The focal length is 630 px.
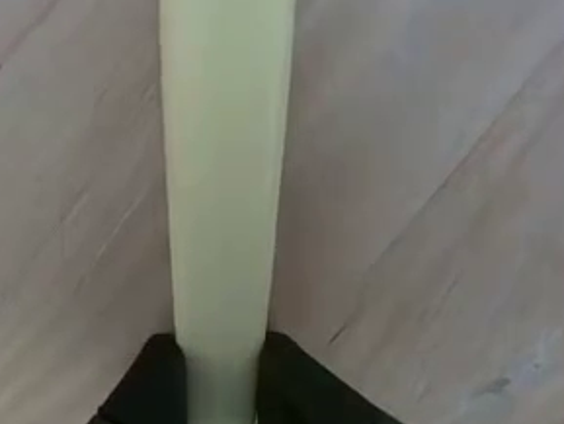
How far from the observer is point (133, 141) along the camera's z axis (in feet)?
0.290

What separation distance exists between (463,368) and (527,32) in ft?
0.157

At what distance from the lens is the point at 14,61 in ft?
0.278

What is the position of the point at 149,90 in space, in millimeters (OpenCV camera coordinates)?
(-19, -17, 88)

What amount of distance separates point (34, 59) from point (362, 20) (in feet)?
0.148

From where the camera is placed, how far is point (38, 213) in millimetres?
89

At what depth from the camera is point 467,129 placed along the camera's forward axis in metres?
0.093

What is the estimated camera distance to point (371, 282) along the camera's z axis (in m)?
0.096

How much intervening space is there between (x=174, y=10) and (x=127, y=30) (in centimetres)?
1.0

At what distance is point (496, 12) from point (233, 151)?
4.0cm

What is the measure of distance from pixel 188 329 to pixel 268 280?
0.044 ft

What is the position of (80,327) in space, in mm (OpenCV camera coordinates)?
(-31, 18, 92)

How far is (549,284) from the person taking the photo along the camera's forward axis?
0.099 meters

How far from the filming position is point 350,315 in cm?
9.6

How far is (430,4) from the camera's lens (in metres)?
0.090

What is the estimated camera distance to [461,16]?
0.298ft

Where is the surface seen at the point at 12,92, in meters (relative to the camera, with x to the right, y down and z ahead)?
(-0.038, -0.017, 0.085)
